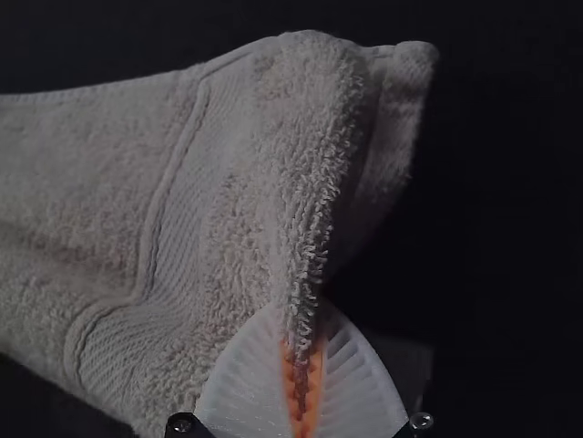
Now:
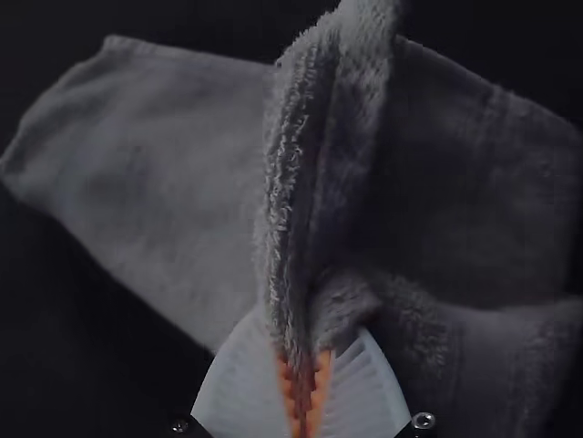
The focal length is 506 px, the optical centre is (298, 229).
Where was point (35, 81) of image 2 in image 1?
out of view
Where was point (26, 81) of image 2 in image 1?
out of view
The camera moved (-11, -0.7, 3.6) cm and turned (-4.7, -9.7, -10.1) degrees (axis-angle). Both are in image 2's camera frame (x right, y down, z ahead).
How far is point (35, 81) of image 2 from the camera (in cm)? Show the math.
Same point in image 1: out of view, so can't triangulate
Depth by eye: about 35.2 cm
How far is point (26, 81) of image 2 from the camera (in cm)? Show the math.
Same point in image 1: out of view, so can't triangulate
Depth by eye: about 36.1 cm
